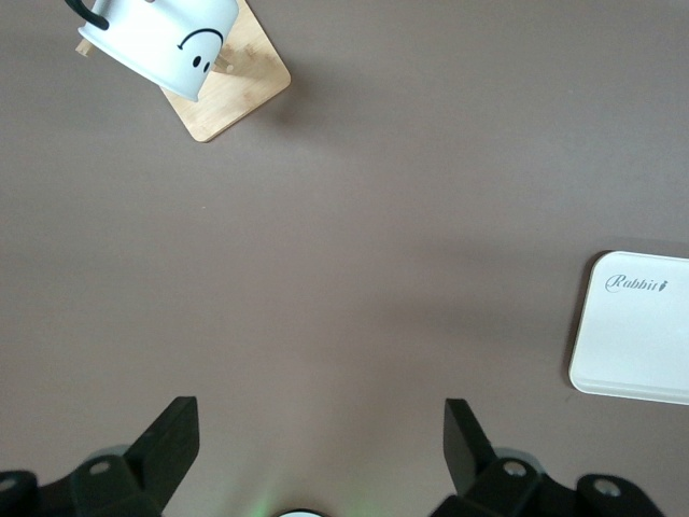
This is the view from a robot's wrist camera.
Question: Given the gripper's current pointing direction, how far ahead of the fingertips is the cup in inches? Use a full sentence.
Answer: The approach depth from the fingertips to the cup is about 6.2 inches.

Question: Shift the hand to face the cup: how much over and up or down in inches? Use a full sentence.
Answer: Depth aside, aligning with the cup needs a move of 4.8 inches left and 8.3 inches up.

